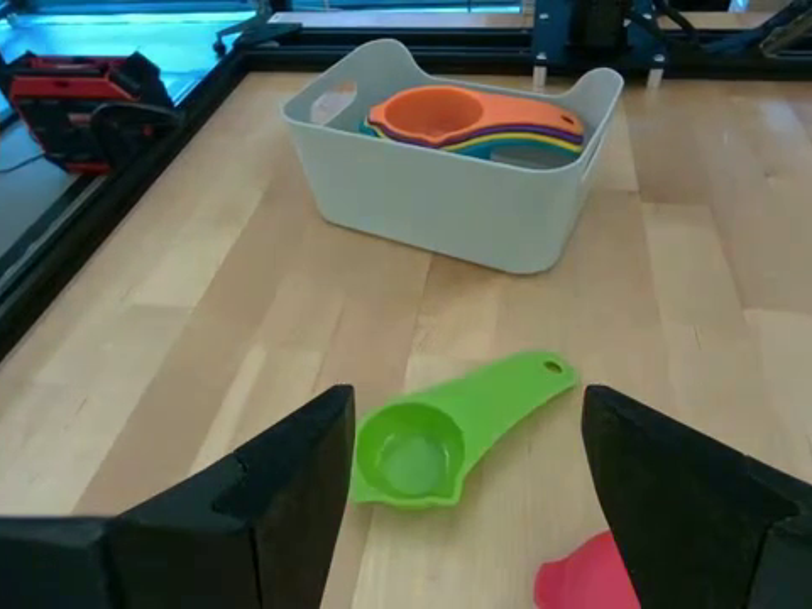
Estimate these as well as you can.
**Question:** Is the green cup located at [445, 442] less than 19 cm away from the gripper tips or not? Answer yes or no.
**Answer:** yes

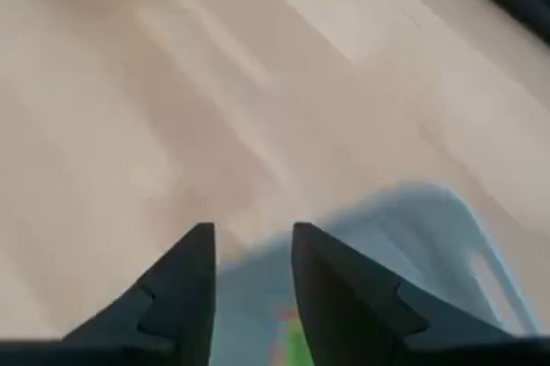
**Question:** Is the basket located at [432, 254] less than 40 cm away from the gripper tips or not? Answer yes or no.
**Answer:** yes

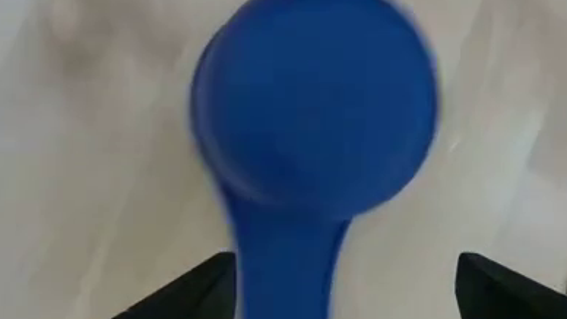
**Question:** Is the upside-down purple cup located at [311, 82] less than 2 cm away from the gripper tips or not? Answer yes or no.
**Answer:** no

